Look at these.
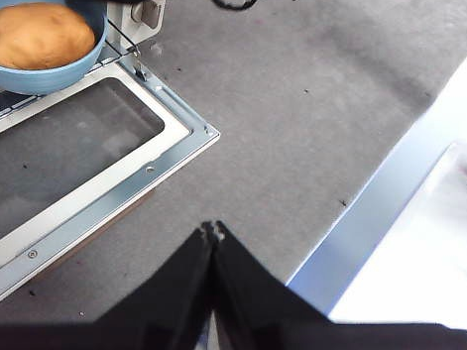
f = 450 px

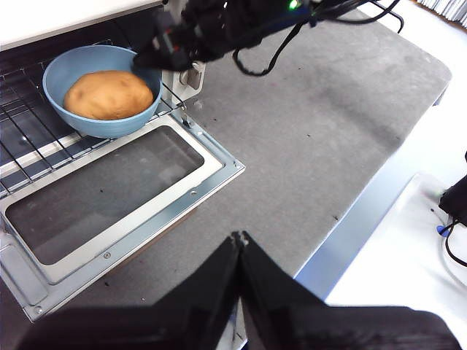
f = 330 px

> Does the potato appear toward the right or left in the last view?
left
